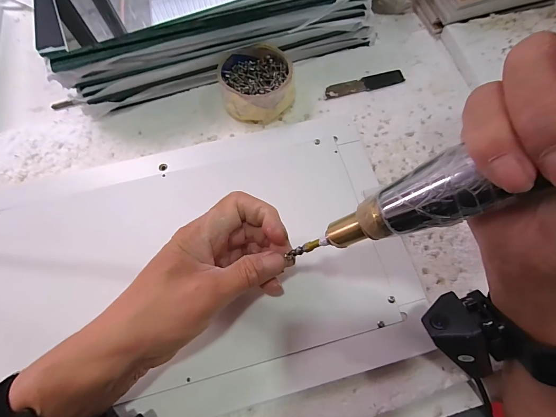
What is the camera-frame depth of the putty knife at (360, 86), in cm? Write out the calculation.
Edges: (325, 93), (403, 75)
Actual size across the line of sight ~ 9.8 cm
Apparent size = sqrt((403 - 325)**2 + (93 - 75)**2) = 80 px
Focal length ~ 300 px
Depth = focal length * actual size / apparent size = 300 * 9.8 / 80 = 36.8 cm
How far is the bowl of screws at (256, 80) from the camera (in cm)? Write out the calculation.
Edges: (256, 44), (256, 123)
Actual size across the line of sight ~ 9.1 cm
Apparent size = 123 - 44 = 79 px
Depth = focal length * actual size / apparent size = 300 * 9.1 / 79 = 34.6 cm
